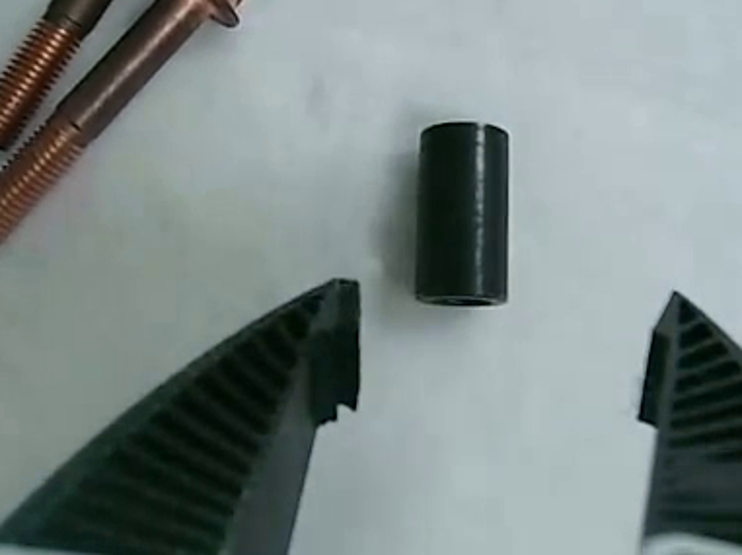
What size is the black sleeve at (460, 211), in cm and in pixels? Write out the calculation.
True size ≈ 3.5 cm
Edge pixels: (460, 121), (460, 304)
Size in pixels = 304 - 121 = 183 px
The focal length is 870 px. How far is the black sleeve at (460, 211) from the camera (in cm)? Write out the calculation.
Depth = focal length × true size / size in pixels = 870 × 3.5 / 183 = 16.6 cm
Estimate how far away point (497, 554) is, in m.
0.17
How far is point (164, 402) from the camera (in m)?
0.10
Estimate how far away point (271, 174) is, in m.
0.18
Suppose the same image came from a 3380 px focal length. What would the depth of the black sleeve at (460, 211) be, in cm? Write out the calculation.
Depth = focal length × true size / size in pixels = 3380 × 3.5 / 183 = 64.6 cm
